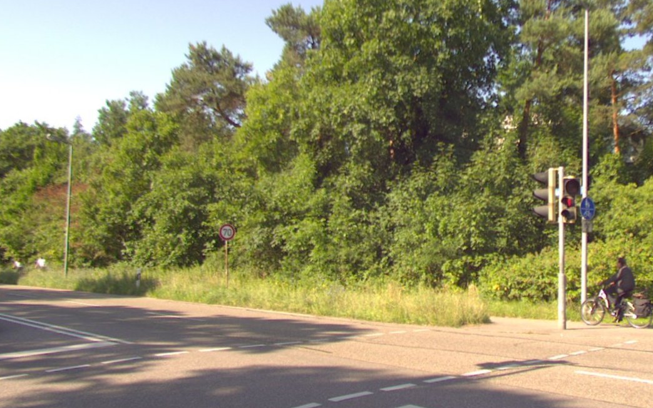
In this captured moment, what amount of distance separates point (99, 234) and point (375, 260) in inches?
948

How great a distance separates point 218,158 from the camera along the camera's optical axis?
3699 centimetres

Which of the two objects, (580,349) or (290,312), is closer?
(580,349)

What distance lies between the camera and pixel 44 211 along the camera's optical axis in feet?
162

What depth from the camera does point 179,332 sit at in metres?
12.6

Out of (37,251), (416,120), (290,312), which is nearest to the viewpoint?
(290,312)

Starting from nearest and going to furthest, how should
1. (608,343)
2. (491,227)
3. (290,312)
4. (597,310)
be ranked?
1. (608,343)
2. (597,310)
3. (290,312)
4. (491,227)

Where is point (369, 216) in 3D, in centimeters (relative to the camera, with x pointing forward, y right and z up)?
(2590, 184, -53)

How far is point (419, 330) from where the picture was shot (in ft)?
44.2

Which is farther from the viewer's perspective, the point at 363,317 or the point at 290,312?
the point at 290,312

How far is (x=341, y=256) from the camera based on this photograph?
24064mm

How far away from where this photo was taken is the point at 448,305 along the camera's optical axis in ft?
46.1

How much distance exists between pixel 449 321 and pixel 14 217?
4957cm

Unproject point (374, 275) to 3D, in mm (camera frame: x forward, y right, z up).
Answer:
(23242, 1820, -2587)

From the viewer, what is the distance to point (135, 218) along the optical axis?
40.9m

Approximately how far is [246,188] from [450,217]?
1123 centimetres

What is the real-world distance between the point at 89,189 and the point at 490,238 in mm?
34510

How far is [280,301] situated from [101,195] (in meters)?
29.7

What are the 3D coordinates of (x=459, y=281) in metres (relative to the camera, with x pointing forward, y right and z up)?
(19.97, 4.37, -2.46)

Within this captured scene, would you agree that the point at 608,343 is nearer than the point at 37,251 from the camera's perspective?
Yes

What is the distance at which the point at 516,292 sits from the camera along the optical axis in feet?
57.6

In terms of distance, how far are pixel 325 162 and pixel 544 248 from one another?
13961mm

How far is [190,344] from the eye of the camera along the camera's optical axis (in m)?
10.6
